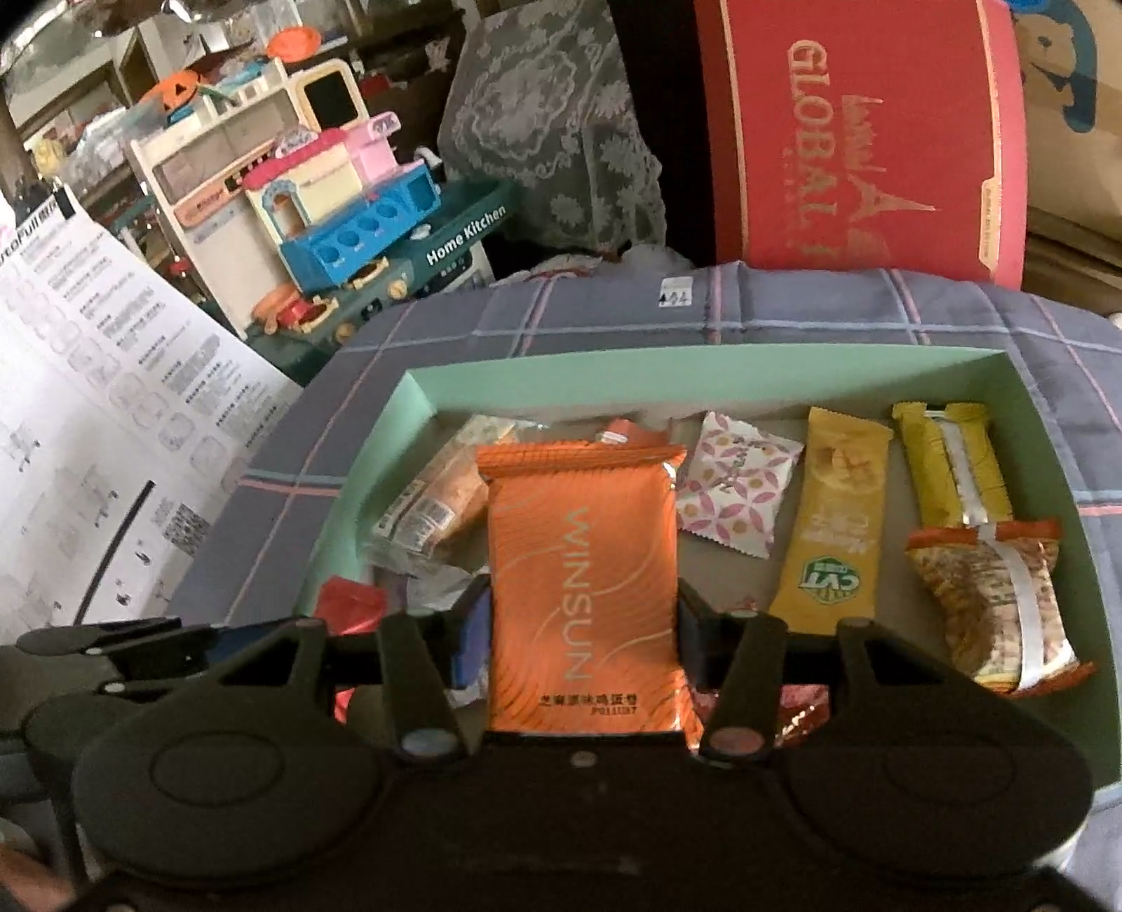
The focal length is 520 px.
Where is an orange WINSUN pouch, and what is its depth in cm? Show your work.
Pixel: (586, 583)
Edge pixels: (490, 589), (677, 583)
Apparent size = √((677 − 490)² + (589 − 583)²) = 187 px
Physical size ≈ 4.7 cm
Distance = focal length × physical size / apparent size = 520 × 4.7 / 187 = 13.1 cm
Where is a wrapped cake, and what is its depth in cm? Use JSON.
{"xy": [435, 506], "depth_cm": 27.3}
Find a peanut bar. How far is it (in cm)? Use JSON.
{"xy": [996, 604], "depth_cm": 14.8}
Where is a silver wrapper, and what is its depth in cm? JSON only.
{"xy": [428, 583], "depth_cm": 25.9}
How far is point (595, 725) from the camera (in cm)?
11.3
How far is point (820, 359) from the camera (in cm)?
26.4
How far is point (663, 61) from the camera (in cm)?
56.7
